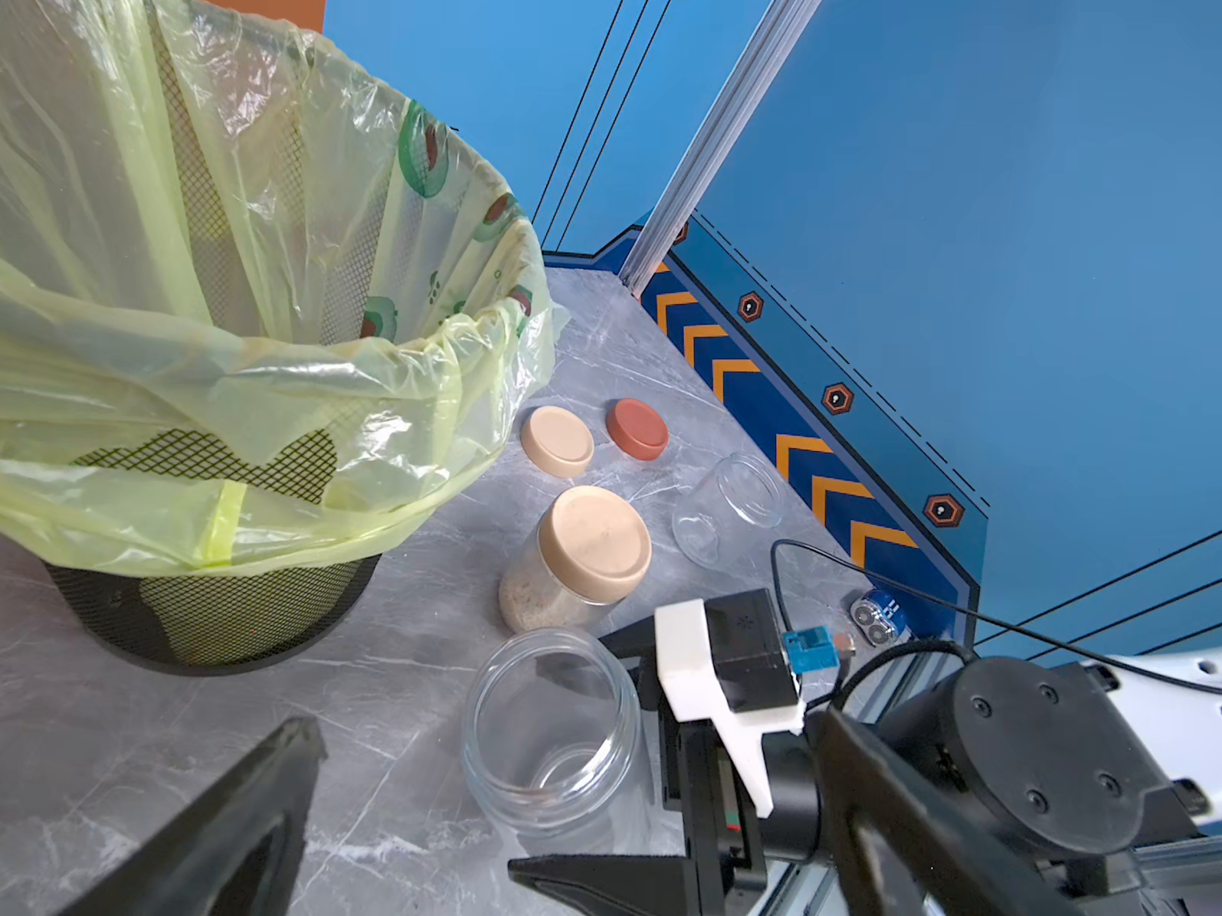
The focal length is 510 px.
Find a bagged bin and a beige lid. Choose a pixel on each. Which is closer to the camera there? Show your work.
Bagged bin: pixel (243, 308), depth ≈ 31.0 cm
Beige lid: pixel (595, 544), depth ≈ 35.9 cm
Comparison: 31.0 < 35.9
Answer: bagged bin
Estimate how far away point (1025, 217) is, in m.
0.592
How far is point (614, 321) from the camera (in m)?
0.816
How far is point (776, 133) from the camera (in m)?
0.777
